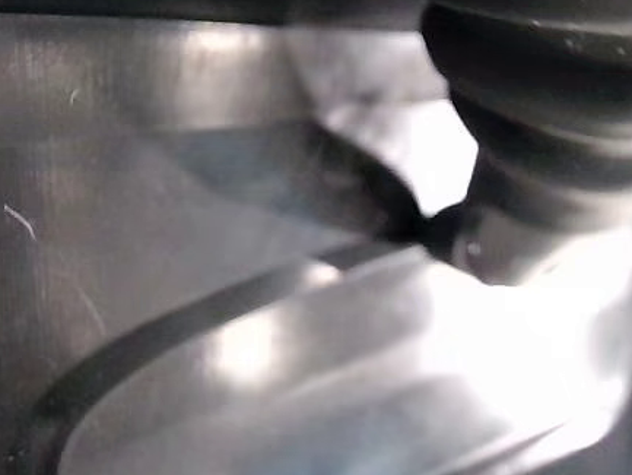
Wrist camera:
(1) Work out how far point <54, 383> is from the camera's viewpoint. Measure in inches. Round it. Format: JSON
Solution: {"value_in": 4}
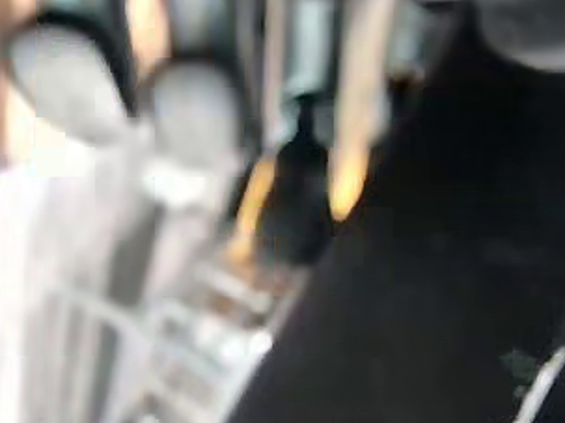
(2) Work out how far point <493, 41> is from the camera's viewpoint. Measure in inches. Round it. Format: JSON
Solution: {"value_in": 3}
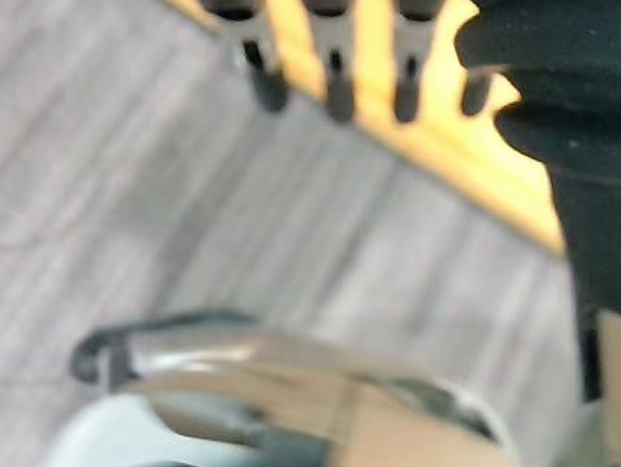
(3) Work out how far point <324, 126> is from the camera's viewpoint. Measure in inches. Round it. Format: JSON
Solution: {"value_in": 22}
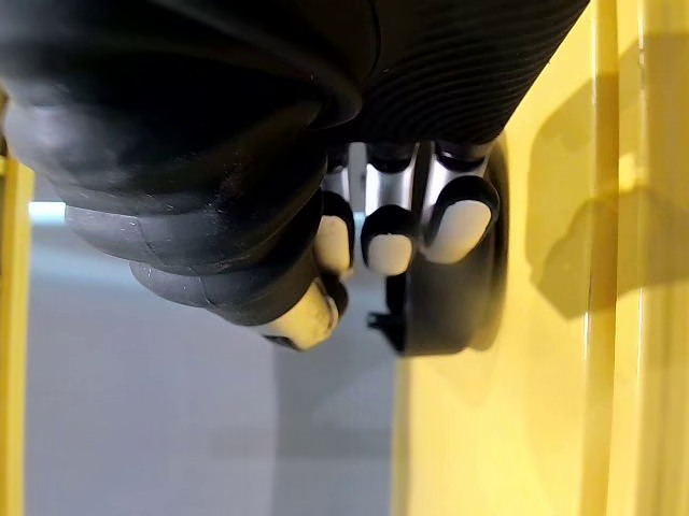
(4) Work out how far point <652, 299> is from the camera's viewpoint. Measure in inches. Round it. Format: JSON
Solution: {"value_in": 4}
